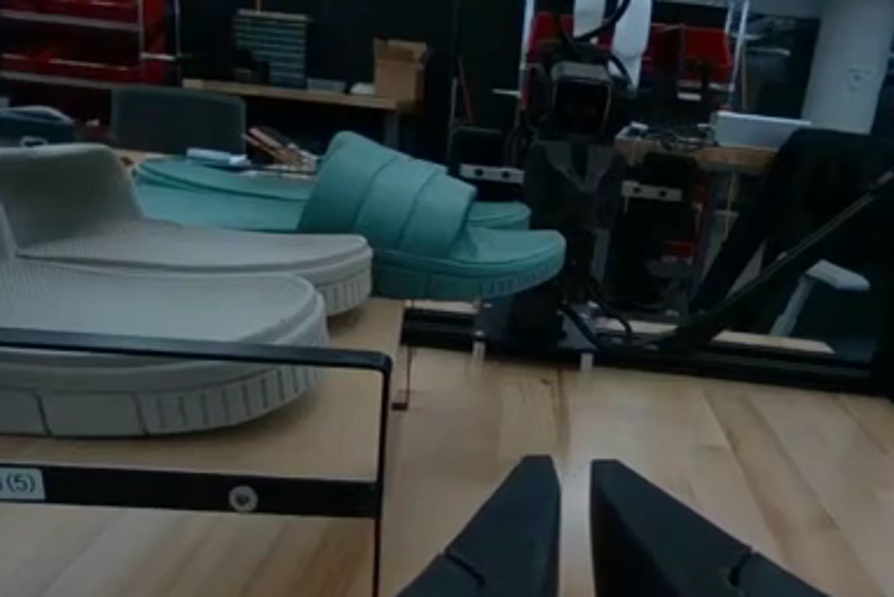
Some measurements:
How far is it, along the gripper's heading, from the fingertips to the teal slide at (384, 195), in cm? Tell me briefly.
Around 28.8 centimetres to go.
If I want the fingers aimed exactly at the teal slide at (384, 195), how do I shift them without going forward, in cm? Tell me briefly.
Approximately 7.1 centimetres left and 0.7 centimetres up.
